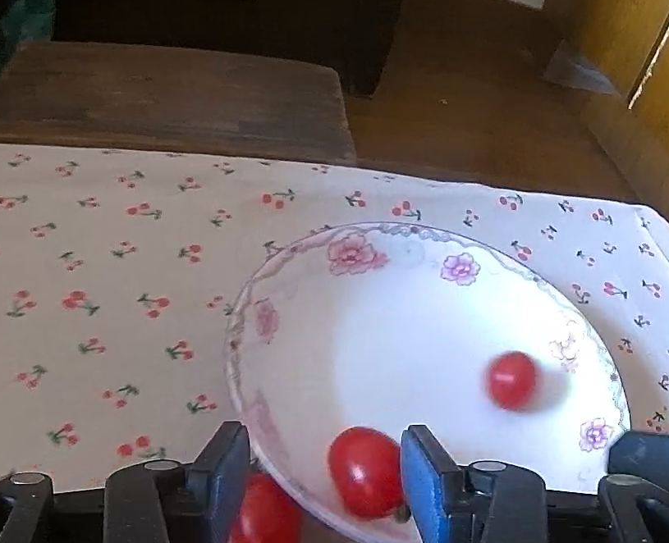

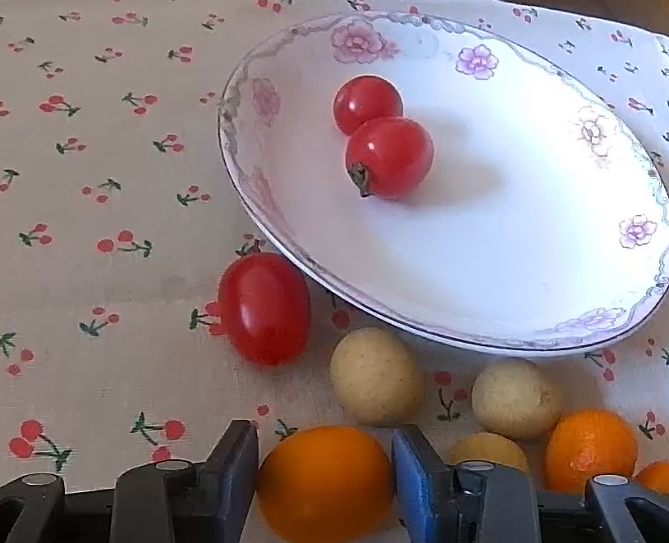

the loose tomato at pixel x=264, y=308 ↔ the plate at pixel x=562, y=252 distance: 13 cm
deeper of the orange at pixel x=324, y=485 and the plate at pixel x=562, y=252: The plate
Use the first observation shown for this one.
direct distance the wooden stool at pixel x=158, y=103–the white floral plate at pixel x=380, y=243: 21 cm
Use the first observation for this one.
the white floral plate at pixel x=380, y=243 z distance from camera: 32 cm
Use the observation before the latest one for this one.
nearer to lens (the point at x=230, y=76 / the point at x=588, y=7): The point at x=230, y=76
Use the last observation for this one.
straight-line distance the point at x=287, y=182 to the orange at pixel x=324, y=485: 12 cm
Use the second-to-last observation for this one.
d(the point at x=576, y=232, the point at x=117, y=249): 30 cm
